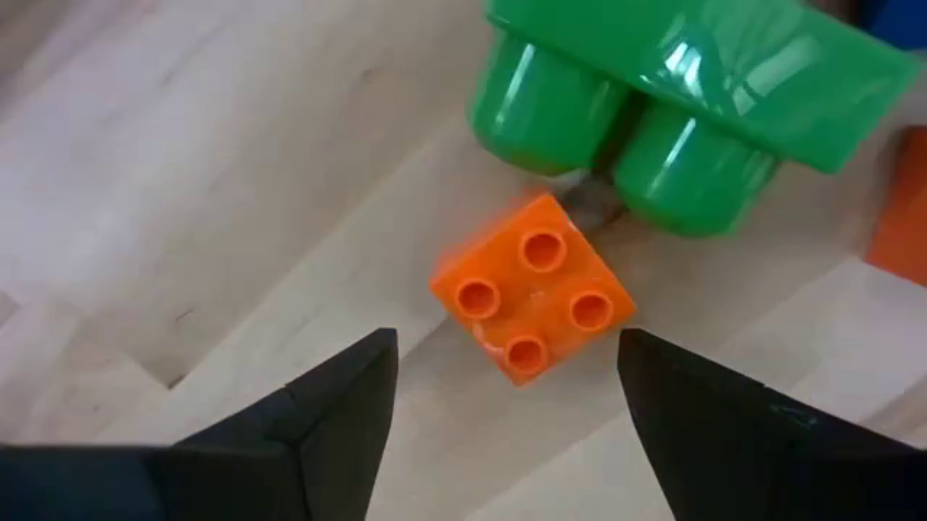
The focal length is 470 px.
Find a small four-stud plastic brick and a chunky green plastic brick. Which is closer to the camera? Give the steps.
Small four-stud plastic brick: pixel (532, 290), depth ≈ 9.8 cm
Chunky green plastic brick: pixel (681, 100), depth ≈ 7.5 cm
Comparison: 7.5 < 9.8
Closer to the camera: chunky green plastic brick
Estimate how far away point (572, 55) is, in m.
0.075
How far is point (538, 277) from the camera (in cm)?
9.7
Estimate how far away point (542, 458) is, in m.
0.135
